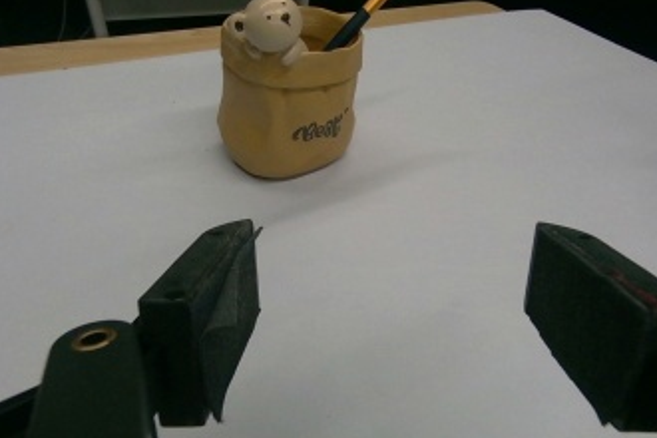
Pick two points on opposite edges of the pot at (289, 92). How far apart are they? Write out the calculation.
Actual span ≈ 7.3 cm
Opposite edges: (223, 83), (354, 89)
Apparent span = √((354 − 223)² + (89 − 83)²) = 131 px
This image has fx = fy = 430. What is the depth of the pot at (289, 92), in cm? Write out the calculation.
Distance = focal length × actual span / apparent span = 430 × 7.3 / 131 = 24.0 cm
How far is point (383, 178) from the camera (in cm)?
28.1
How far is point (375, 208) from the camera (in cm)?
25.9
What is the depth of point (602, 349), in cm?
7.5
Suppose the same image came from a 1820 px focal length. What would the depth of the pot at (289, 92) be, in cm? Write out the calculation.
Distance = focal length × actual span / apparent span = 1820 × 7.3 / 131 = 101.4 cm
